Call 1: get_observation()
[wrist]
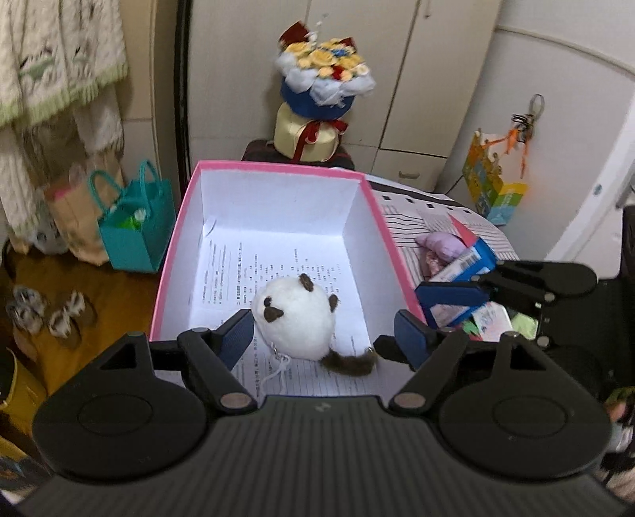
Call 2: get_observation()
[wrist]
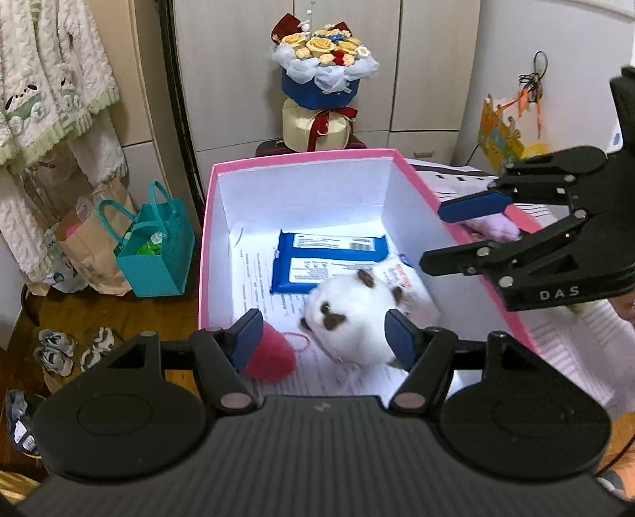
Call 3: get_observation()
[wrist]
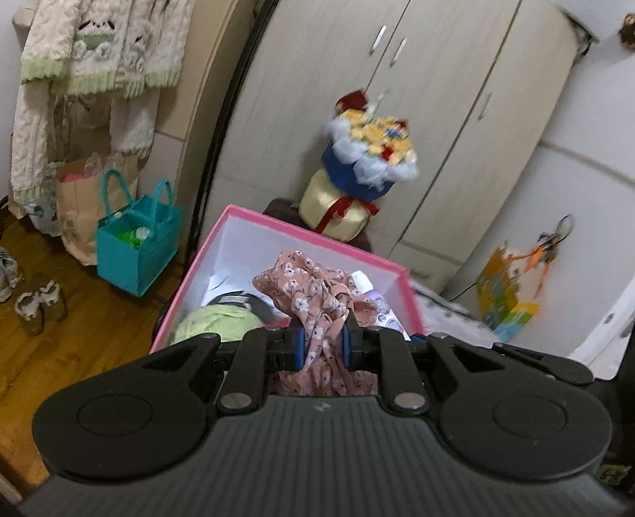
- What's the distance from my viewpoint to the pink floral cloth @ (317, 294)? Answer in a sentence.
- That's 0.137 m.
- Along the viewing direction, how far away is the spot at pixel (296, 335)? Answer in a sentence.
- I'd estimate 0.105 m.
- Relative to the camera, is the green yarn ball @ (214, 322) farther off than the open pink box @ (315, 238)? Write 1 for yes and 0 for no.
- 0
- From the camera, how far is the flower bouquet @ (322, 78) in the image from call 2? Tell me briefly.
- Maybe 0.588 m.
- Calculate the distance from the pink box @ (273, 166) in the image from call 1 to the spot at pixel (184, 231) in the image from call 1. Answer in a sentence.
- It's about 0.132 m.
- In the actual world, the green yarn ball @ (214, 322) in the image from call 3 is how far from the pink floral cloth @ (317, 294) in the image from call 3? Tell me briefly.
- Around 0.080 m.
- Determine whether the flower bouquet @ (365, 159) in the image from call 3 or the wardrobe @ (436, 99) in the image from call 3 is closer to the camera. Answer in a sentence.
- It looks like the flower bouquet is nearer.
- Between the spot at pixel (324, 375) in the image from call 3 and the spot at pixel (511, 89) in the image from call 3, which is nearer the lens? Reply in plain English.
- The spot at pixel (324, 375) in the image from call 3, it seems.
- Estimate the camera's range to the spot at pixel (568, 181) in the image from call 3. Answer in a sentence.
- Its depth is about 0.740 m.
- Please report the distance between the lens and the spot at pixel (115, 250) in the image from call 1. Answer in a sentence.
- It's 0.766 m away.
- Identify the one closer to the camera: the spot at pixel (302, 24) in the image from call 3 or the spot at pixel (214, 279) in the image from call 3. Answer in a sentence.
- It looks like the spot at pixel (214, 279) in the image from call 3 is nearer.
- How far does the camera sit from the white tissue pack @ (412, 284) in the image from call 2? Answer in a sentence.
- That's 0.280 m.
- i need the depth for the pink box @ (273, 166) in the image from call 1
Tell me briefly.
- About 0.335 m.
